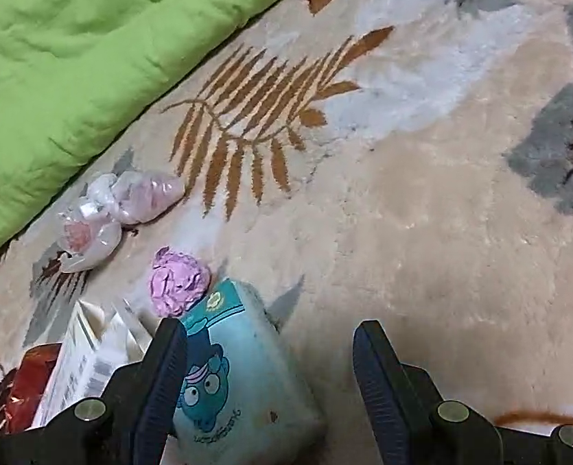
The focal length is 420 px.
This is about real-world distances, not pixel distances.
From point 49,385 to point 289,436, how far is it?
0.458ft

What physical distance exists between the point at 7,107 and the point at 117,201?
0.224 meters

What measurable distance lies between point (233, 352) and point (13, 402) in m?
0.167

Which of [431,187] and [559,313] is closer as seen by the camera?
[559,313]

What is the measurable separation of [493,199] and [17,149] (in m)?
0.387

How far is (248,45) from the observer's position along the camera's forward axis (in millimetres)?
285

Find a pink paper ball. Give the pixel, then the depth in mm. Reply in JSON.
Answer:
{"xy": [177, 282], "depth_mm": 186}

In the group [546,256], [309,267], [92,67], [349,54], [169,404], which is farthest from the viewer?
[92,67]

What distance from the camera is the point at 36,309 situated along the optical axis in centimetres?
29.7

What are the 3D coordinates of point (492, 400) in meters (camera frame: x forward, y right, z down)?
(0.109, 0.062, 0.051)

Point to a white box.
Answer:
[84, 363]

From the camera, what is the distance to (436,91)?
0.172 metres

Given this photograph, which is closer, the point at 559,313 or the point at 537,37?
the point at 559,313

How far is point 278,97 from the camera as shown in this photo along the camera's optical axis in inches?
9.20

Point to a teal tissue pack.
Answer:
(242, 397)

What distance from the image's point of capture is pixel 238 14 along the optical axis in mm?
282

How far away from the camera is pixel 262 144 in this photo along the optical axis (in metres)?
0.225

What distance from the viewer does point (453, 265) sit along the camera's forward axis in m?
0.137

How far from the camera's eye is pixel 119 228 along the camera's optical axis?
252 millimetres

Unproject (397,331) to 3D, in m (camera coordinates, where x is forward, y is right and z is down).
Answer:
(0.138, 0.038, 0.034)
